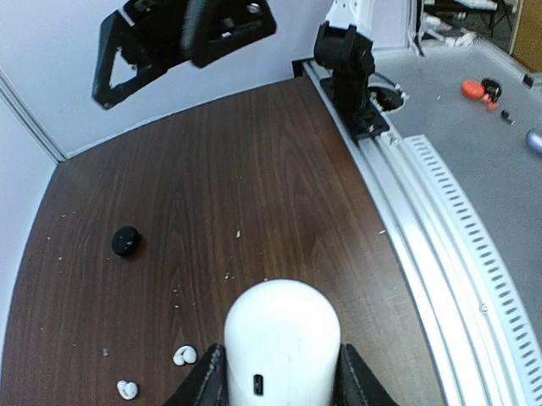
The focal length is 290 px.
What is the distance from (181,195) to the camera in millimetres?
437

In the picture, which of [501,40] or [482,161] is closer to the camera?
[482,161]

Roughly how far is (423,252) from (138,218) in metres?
0.42

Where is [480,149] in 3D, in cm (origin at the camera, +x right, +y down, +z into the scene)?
(32.4, -10.0, 37.2)

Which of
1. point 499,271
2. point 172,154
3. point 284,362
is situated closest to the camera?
point 284,362

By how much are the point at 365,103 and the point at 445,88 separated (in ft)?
0.67

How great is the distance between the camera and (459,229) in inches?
12.16

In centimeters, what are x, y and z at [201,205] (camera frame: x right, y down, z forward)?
(-11.6, -1.0, 41.7)

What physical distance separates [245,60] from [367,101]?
31.4cm

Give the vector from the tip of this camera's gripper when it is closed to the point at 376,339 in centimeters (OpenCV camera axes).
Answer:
(10.0, 8.0, 17.1)

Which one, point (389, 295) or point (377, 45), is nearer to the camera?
point (389, 295)

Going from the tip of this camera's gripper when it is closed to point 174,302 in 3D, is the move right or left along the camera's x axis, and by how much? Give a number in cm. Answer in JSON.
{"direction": "left", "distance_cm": 13.2}

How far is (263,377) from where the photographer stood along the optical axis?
0.08 meters

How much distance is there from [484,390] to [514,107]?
516 millimetres

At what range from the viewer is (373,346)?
261 millimetres

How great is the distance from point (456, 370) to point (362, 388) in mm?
253

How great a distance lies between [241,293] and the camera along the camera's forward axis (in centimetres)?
32.5

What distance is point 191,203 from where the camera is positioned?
423 mm

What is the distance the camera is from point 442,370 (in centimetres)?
22.6

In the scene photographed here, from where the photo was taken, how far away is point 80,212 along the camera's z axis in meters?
0.47

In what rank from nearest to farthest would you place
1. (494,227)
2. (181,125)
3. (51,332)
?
(494,227) < (51,332) < (181,125)

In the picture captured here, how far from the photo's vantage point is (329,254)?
1.089ft

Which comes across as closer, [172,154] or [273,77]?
[172,154]

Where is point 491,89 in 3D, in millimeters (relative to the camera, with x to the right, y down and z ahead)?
(422, -243, 420)

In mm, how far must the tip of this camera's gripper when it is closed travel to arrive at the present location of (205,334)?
243

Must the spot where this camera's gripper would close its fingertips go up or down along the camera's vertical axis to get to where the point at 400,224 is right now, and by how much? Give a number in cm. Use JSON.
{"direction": "up", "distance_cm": 3.7}

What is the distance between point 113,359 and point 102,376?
0.106 feet
